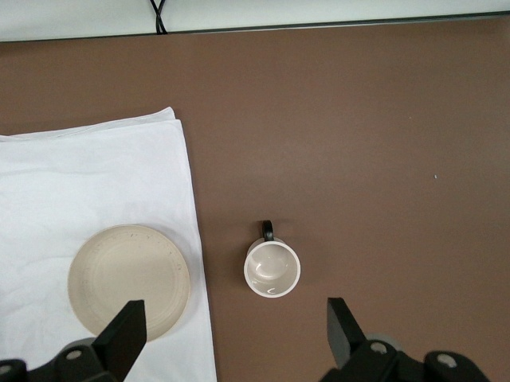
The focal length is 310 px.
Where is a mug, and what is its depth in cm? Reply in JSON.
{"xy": [272, 269], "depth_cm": 60.0}
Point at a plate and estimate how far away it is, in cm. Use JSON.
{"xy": [128, 281], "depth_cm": 58.3}
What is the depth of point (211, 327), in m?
0.600
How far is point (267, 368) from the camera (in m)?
0.605
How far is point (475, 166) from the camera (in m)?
0.614
